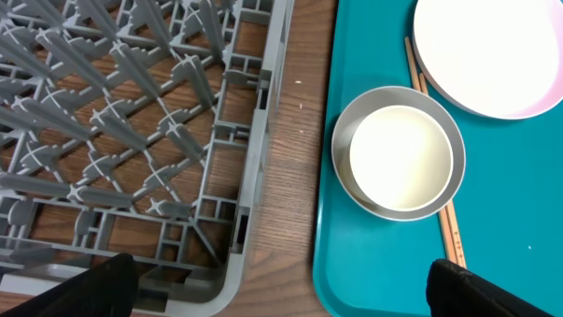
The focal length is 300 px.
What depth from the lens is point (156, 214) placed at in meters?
0.281

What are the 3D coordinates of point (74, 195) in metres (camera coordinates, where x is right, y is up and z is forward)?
(-0.157, -0.028, 0.229)

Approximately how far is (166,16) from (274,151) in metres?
0.180

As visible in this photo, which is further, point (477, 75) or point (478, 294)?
point (477, 75)

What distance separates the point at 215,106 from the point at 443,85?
23.5 cm

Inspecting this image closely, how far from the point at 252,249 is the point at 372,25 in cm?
27.3

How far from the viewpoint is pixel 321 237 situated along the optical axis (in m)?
0.282

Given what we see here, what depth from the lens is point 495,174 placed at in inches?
12.39

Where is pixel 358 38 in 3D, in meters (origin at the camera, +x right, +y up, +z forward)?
(0.086, 0.132, 0.336)

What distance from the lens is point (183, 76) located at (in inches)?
11.45

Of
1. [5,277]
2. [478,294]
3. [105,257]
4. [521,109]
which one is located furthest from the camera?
[521,109]

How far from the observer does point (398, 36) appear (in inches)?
13.39

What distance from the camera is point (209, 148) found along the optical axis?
0.925 feet

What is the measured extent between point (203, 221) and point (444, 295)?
0.736 ft

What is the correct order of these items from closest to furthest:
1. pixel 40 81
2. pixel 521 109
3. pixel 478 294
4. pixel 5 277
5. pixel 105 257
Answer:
pixel 478 294
pixel 5 277
pixel 105 257
pixel 40 81
pixel 521 109

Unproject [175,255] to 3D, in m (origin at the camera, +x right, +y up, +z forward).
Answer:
(-0.094, -0.086, 0.267)

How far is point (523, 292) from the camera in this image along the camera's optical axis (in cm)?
29.3

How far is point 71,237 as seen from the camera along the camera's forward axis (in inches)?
10.61

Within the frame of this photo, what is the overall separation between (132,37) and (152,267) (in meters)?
0.218

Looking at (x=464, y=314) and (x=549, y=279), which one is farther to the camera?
(x=549, y=279)

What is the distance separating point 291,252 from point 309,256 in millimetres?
18

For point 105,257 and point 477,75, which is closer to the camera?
point 105,257

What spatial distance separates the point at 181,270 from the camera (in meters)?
0.259
